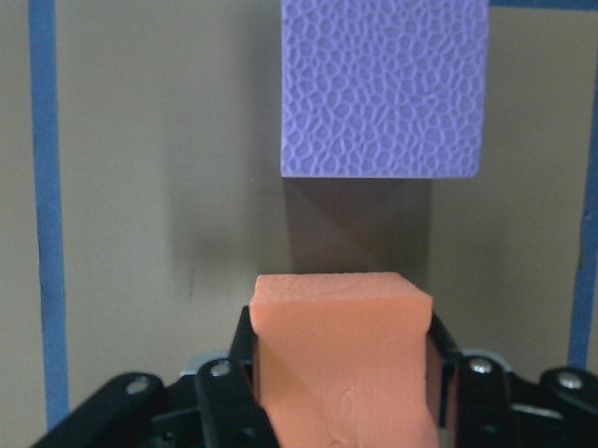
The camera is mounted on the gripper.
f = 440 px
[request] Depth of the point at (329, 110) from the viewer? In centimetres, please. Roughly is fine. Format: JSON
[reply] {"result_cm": 12}
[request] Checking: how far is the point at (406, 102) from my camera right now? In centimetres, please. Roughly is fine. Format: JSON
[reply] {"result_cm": 12}
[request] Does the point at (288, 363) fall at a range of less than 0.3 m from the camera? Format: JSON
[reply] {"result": true}
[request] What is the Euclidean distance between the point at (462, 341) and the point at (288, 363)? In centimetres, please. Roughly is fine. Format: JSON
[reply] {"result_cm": 10}
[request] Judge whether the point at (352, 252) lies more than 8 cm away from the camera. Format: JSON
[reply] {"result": true}
